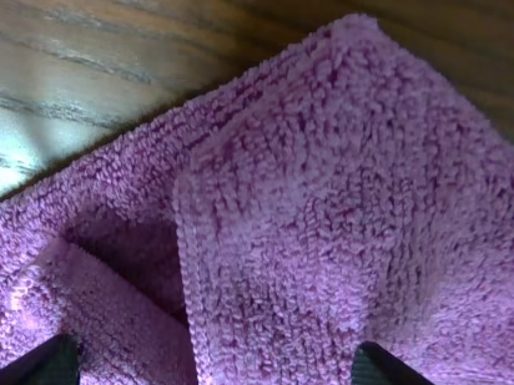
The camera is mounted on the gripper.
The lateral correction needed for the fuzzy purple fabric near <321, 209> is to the right.
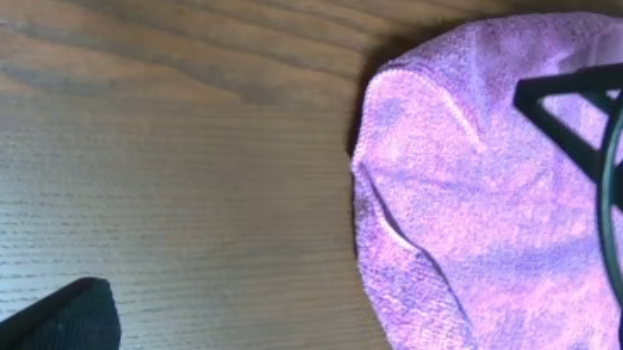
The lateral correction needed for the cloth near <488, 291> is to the right.
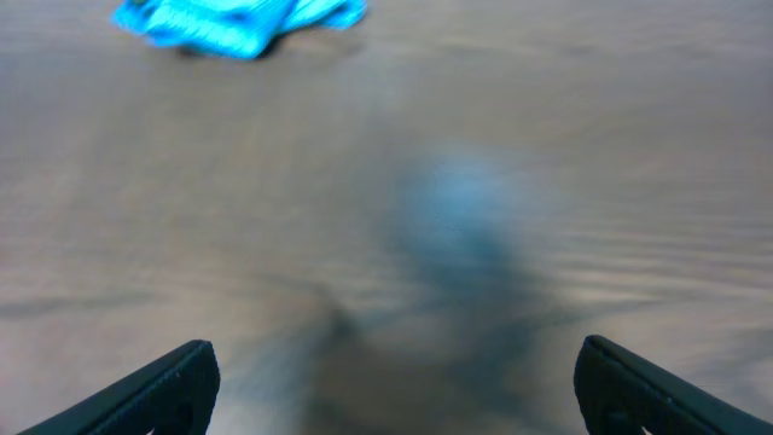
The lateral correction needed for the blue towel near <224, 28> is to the left.
